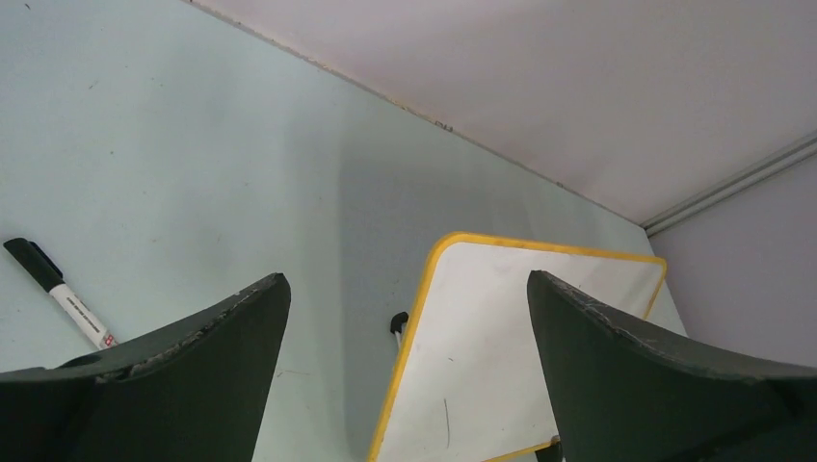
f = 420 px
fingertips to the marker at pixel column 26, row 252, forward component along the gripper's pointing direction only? Around 8.3 cm
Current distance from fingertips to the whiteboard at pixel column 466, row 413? Around 22.4 cm
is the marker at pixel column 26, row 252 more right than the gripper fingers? No
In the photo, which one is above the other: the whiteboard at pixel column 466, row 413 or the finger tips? The finger tips
